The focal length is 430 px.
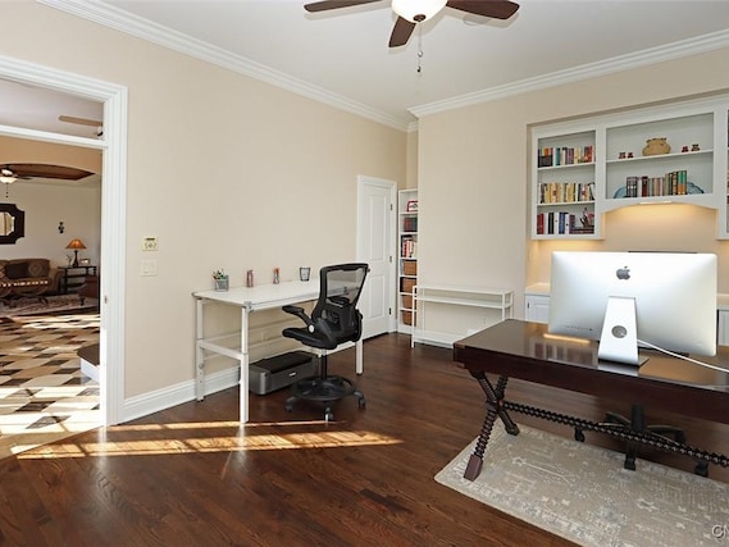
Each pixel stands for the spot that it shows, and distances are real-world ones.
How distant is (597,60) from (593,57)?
11cm

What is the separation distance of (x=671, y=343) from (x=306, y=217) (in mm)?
3429

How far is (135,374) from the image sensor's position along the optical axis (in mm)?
3126

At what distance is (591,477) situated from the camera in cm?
239

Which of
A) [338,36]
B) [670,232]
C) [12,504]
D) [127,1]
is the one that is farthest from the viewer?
[670,232]

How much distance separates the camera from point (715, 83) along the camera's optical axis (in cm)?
352

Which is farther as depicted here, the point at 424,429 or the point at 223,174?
the point at 223,174

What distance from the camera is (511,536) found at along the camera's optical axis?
1.93m

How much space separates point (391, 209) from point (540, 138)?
2036 mm

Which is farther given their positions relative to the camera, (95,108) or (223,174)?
(95,108)

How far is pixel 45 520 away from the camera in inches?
77.4

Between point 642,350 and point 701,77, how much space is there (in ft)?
9.24

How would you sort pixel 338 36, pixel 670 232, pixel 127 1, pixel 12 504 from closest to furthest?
pixel 12 504, pixel 127 1, pixel 338 36, pixel 670 232

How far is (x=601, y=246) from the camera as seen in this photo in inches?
175

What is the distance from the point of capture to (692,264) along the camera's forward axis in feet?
6.12

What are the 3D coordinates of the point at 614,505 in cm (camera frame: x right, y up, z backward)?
(123, -115, -214)

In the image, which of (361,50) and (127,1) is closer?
(127,1)

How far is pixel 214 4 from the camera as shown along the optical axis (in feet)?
9.49

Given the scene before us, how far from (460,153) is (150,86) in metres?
3.24

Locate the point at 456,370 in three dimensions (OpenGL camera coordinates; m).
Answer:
(0.92, -0.97, -4.30)

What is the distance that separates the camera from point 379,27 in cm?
324

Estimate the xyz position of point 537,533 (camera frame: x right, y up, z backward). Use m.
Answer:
(0.78, -1.18, -1.95)

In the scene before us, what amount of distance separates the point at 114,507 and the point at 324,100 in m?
4.09
